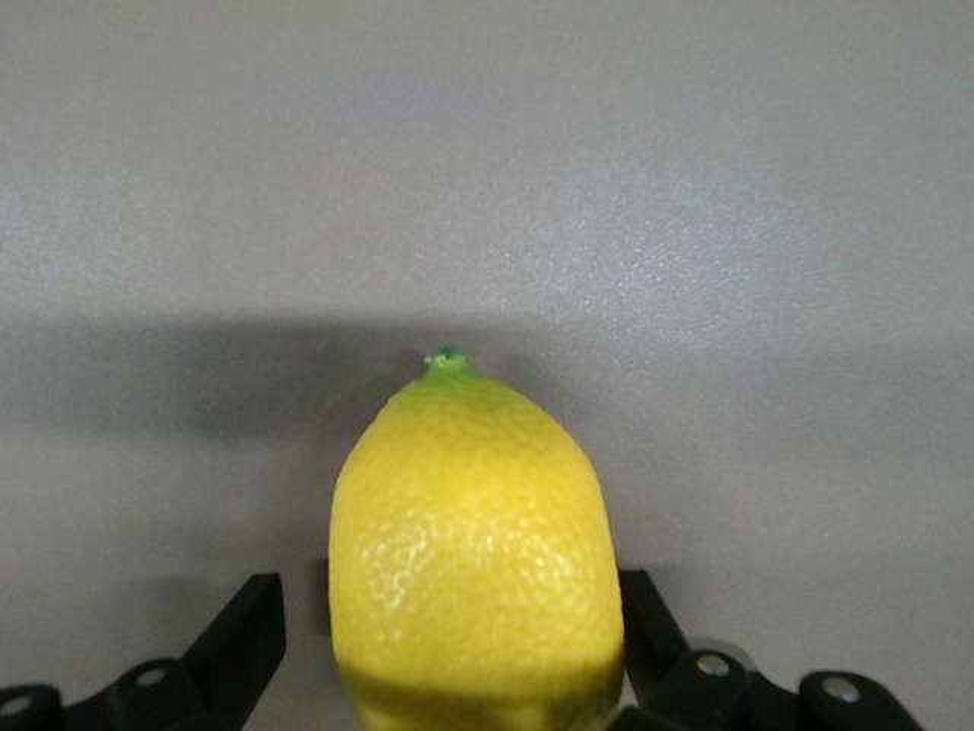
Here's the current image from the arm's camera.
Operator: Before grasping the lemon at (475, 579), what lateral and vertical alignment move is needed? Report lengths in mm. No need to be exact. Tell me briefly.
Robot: 8 mm to the right and 32 mm up, roughly.
